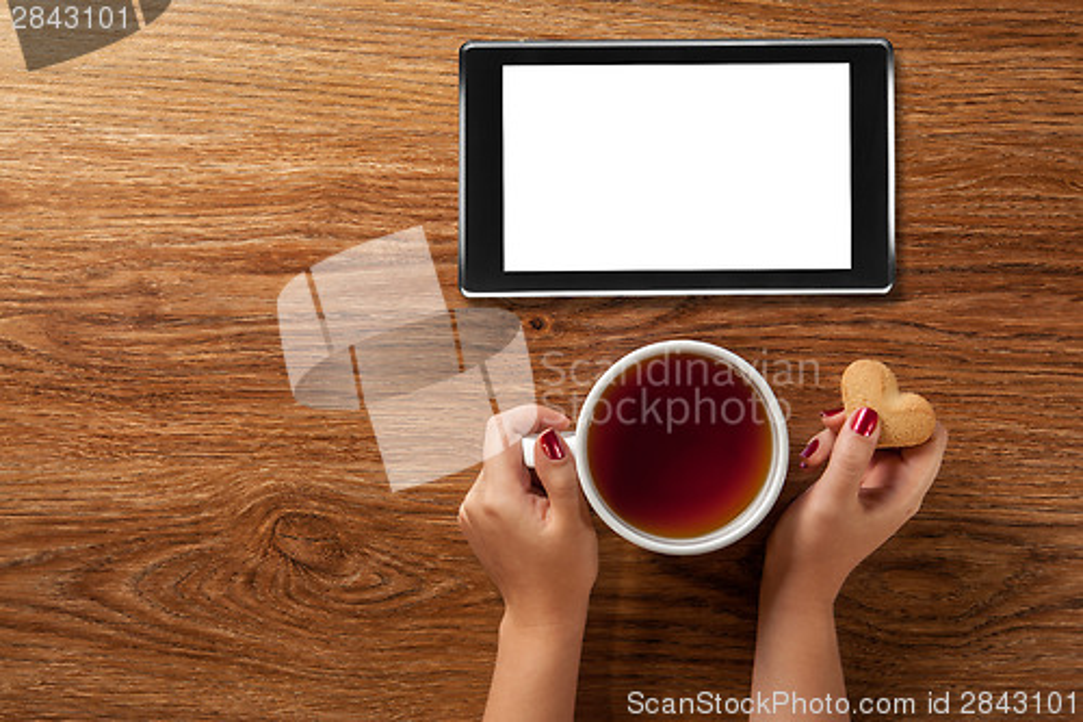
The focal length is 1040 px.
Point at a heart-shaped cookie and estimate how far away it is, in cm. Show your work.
Position in the image: (889, 404)
Edge pixels: (847, 367), (928, 439)
Size in the image = sqrt((928 - 847)**2 + (439 - 367)**2) = 108 px
Physical size ~ 4.7 cm
Distance = focal length * physical size / size in the image = 1040 * 4.7 / 108 = 45.3 cm
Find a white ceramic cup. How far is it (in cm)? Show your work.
Position in the image: (728, 527)
Edge pixels: (527, 436), (785, 465)
Size in the image = sqrt((785 - 527)**2 + (465 - 436)**2) = 260 px
Physical size ~ 11.1 cm
Distance = focal length * physical size / size in the image = 1040 * 11.1 / 260 = 44.4 cm
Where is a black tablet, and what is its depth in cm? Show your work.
Position in the image: (676, 165)
Edge pixels: (460, 170), (893, 165)
Size in the image = sqrt((893 - 460)**2 + (170 - 165)**2) = 433 px
Physical size ~ 20.3 cm
Distance = focal length * physical size / size in the image = 1040 * 20.3 / 433 = 48.8 cm
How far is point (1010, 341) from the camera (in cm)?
49.0
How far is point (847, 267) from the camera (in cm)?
48.4
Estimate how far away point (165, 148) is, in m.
0.498
